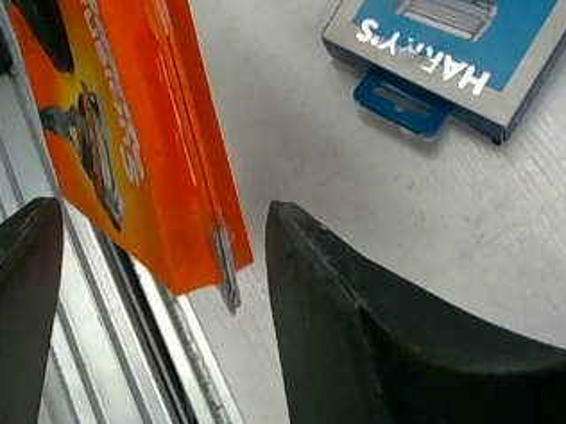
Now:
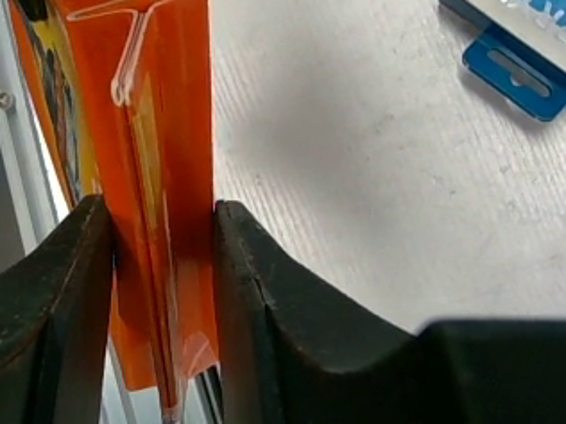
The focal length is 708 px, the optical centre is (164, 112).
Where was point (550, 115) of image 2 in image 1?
[432, 131]
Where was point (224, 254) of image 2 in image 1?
on the gripper
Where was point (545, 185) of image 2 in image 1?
[445, 193]
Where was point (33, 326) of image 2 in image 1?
on the gripper
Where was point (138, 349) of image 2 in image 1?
moved
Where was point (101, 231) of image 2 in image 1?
on the gripper
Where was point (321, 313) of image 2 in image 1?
on the gripper
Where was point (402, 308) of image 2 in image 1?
hidden
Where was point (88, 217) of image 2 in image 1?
on the gripper
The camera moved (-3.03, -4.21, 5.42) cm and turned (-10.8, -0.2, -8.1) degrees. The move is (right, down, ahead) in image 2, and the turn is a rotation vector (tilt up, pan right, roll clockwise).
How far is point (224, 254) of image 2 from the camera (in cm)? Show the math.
Same point in image 1: it moves with the camera, so can't triangulate
Depth ≈ 11.3 cm
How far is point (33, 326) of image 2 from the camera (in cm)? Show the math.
Same point in image 1: it moves with the camera, so can't triangulate
Depth ≈ 7.9 cm
